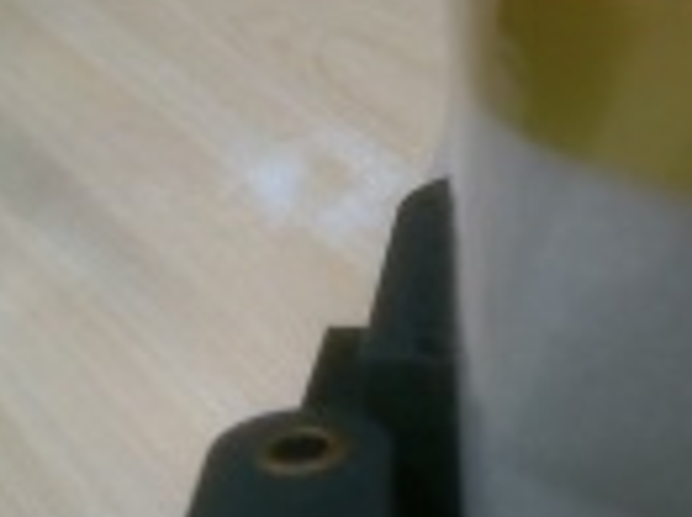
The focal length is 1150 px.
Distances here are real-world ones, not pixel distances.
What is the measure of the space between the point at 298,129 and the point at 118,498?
13.5 cm

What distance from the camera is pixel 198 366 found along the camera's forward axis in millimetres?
241

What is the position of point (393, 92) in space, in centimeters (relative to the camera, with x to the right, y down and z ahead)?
(1.5, -4.9, 33.8)

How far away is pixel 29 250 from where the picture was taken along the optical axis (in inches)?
10.79

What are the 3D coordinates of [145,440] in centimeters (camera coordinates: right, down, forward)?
(-3.6, 3.3, 22.4)

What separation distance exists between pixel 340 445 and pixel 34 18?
1.069 feet

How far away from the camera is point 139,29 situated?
0.370 meters

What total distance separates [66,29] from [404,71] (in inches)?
4.20

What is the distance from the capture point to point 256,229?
0.922 ft

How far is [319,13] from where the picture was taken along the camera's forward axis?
0.383 meters

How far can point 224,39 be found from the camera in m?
0.365

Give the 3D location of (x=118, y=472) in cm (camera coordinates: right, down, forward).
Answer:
(-4.0, 3.8, 21.7)

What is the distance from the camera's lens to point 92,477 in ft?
0.711

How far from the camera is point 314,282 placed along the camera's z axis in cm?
26.4

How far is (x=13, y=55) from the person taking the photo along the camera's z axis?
0.355 meters

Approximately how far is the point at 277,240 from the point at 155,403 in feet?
0.196
